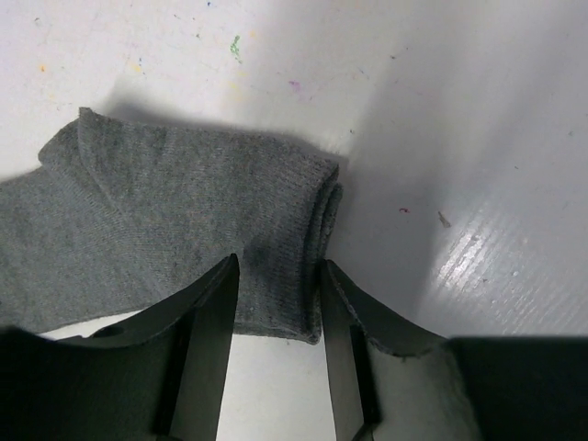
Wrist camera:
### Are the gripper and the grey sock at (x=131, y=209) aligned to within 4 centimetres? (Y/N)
N

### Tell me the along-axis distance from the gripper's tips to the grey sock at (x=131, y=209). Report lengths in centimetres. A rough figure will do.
3 centimetres

